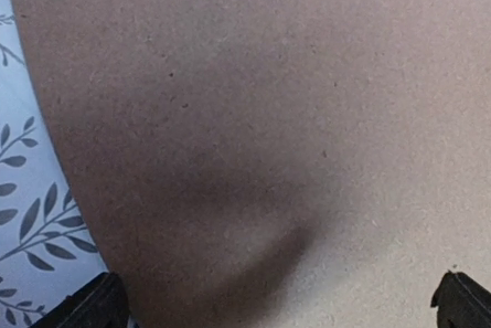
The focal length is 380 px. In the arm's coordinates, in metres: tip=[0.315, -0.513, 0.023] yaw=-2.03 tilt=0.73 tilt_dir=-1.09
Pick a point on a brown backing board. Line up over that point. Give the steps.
Brown backing board: at (291, 53)
Spot straight below the gripper: (250, 277)
Error right in the image ≈ 0.016 m
Error up in the image ≈ 0.075 m
Image right, in the arm's axes = (cos(yaw), sin(yaw)) = (cos(-2.03), sin(-2.03)) = (-0.443, -0.896)
Image up, in the arm's axes = (-sin(yaw), cos(yaw)) = (0.896, -0.443)
Move = error right × image right + error up × image up = 0.016 × (-0.443, -0.896) + 0.075 × (0.896, -0.443) = (0.060, -0.048) m
New position = tip + move = (0.315, -0.513) + (0.060, -0.048) = (0.375, -0.561) m
Length of the move = √(0.060² + (-0.048)²) = 0.077 m
Lined up before the move (within 0.02 m)? 0.077 ≥ 0.02, so no
